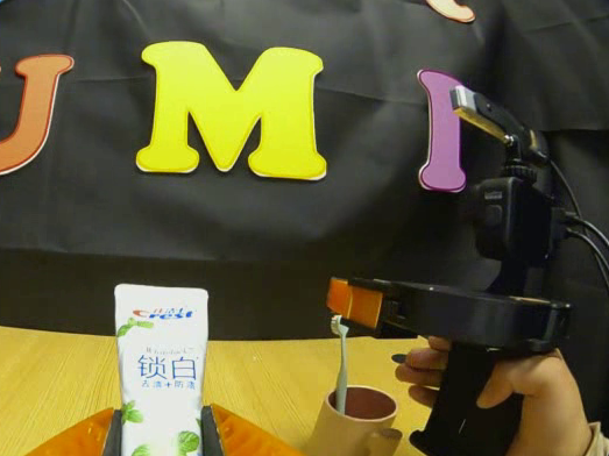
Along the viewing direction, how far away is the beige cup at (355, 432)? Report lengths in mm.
It's roughly 259 millimeters from the lens.
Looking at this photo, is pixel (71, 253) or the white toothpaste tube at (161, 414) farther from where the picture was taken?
Looks like pixel (71, 253).
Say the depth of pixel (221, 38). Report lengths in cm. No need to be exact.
It's about 62 centimeters away.
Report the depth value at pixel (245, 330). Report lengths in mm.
About 642 millimeters.
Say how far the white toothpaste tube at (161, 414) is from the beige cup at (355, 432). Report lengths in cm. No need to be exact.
It's about 21 centimeters.
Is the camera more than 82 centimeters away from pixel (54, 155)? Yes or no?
no
